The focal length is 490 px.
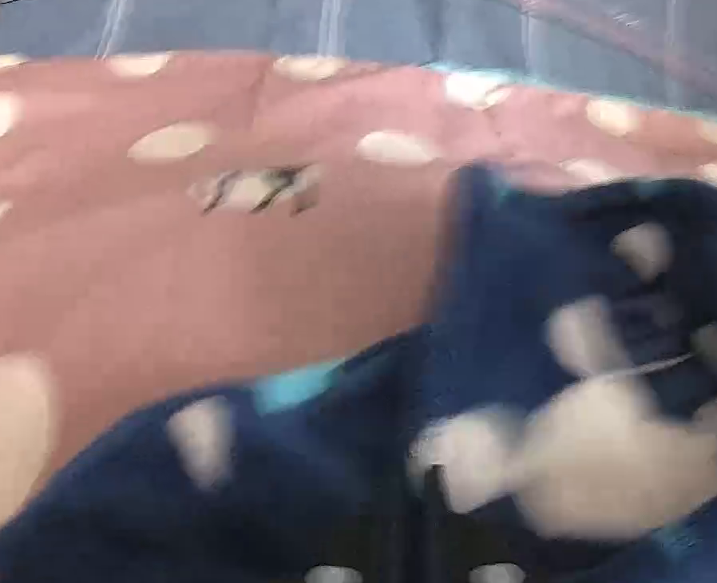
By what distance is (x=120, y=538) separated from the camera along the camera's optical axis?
0.332 feet

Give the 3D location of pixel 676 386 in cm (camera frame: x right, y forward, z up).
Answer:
(10.4, 13.5, -2.8)

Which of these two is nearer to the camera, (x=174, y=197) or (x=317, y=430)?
(x=317, y=430)

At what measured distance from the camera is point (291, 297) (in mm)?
191

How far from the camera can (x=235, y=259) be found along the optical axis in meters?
0.205

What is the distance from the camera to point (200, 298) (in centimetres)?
18.7

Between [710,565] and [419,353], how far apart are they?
10.2 centimetres

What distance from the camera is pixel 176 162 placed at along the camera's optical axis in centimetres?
35.0

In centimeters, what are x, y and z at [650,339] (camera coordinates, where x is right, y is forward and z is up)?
(10.0, 14.7, -1.4)

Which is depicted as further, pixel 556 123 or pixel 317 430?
pixel 556 123

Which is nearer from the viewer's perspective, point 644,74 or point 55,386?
point 55,386

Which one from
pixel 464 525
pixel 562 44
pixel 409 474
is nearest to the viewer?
pixel 464 525

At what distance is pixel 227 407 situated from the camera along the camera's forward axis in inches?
5.04

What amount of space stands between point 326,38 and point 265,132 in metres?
0.293

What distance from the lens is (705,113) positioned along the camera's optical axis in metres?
0.724

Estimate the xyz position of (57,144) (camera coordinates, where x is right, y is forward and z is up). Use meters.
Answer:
(-0.246, 0.334, 0.127)

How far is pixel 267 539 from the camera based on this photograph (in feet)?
0.341

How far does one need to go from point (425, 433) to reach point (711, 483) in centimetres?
9.2

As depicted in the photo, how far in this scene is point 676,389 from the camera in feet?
0.439

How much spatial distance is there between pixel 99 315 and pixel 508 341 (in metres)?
0.153

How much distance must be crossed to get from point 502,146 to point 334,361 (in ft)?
1.233

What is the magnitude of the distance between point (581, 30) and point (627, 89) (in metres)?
0.128

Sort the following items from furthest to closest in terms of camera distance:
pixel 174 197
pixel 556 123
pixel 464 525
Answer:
pixel 556 123, pixel 174 197, pixel 464 525
